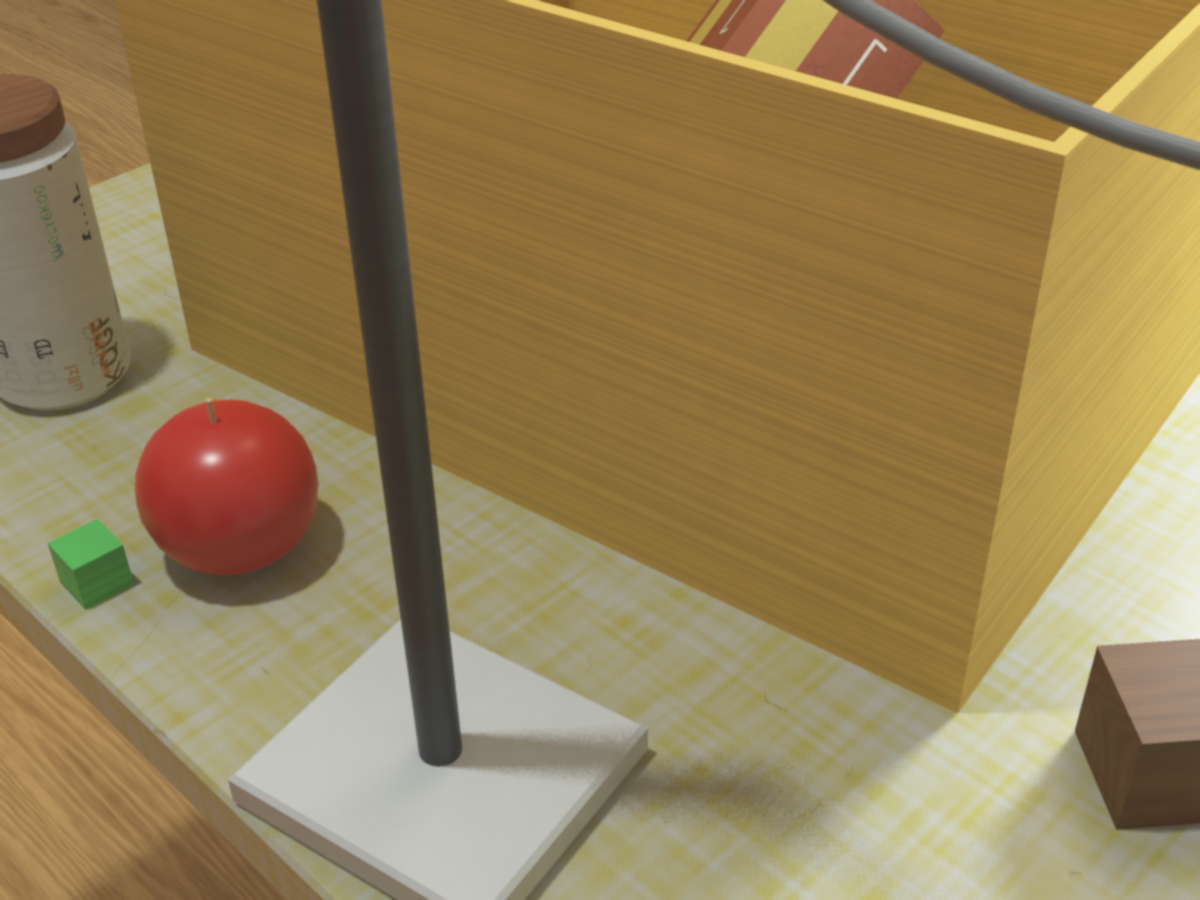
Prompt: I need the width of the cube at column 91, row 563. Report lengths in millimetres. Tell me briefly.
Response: Maybe 29 millimeters.

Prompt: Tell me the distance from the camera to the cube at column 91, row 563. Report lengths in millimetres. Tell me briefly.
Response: I'd say 582 millimeters.

